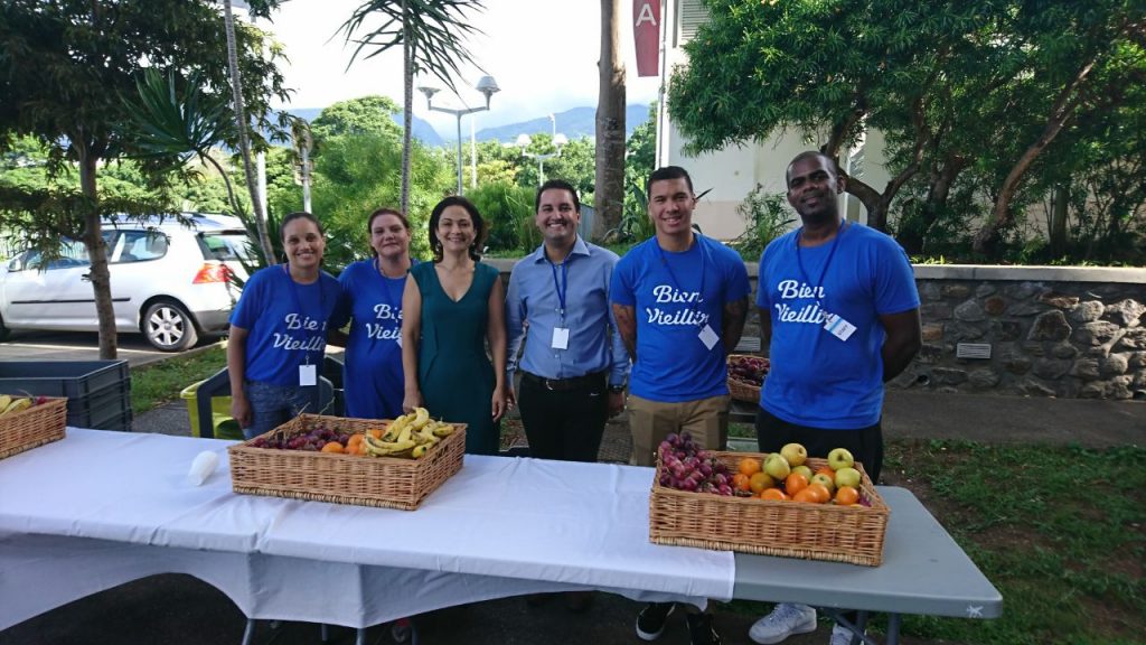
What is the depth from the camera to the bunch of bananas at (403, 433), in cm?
227.7
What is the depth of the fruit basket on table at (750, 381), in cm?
393.0
